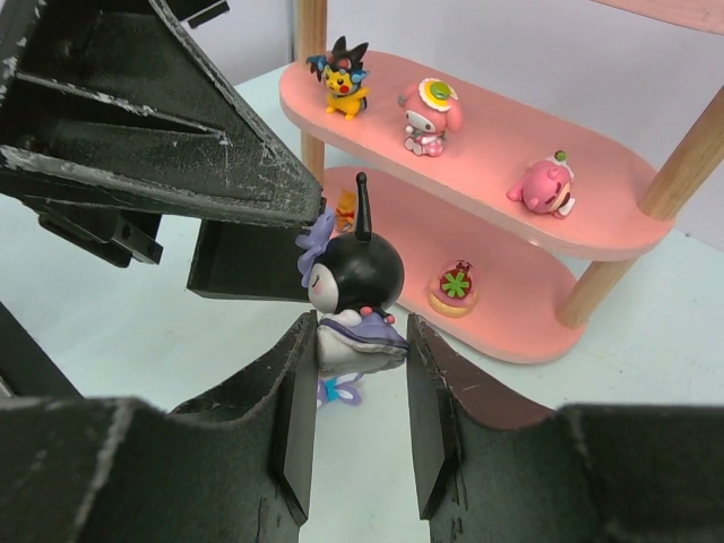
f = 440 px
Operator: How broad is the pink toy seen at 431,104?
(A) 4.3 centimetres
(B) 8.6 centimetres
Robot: A
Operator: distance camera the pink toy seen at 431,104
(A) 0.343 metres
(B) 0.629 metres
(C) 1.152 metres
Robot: A
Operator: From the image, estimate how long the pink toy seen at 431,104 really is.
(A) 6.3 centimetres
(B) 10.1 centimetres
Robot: A
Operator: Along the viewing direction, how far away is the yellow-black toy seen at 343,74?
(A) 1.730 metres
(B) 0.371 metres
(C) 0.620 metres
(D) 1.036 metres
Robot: B
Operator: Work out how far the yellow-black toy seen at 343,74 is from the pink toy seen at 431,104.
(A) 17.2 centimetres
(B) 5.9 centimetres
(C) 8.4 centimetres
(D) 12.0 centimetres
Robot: C
